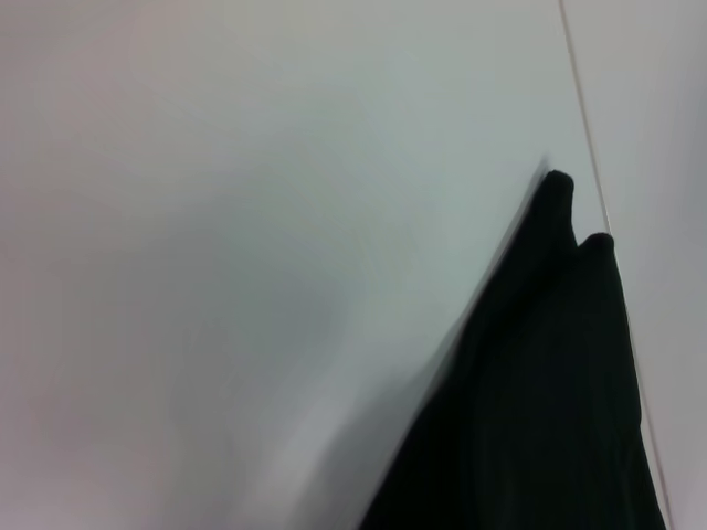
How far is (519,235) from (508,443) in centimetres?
8.2

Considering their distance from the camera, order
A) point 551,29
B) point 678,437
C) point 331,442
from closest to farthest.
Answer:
point 331,442 < point 551,29 < point 678,437

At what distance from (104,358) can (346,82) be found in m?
0.100

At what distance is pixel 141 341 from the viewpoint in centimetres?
13.5

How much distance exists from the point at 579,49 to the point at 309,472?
0.256 meters

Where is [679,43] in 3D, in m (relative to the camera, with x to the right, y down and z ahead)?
(0.254, -0.172, 0.517)

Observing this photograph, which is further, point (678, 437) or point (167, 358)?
point (678, 437)

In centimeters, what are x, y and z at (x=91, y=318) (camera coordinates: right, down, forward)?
(-4.8, 0.9, 12.6)

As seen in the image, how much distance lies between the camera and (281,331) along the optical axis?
16.7 cm

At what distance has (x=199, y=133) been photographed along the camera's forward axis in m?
0.146

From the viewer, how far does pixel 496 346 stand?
0.814 ft

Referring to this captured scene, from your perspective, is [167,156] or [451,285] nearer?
[167,156]

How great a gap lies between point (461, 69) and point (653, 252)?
275 millimetres

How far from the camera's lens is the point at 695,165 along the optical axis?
0.567 metres

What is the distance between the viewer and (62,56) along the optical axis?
121 mm

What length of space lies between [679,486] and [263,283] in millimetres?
477

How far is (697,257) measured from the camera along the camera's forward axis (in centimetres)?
57.6

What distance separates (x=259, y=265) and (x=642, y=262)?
1.115 ft

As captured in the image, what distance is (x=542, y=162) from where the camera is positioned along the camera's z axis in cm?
29.8

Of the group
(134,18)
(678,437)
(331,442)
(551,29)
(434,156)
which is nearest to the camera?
(134,18)

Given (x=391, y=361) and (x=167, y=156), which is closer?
(x=167, y=156)

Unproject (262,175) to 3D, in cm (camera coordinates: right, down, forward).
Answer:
(-2.0, -2.3, 16.2)

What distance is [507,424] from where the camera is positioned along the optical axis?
0.247 metres
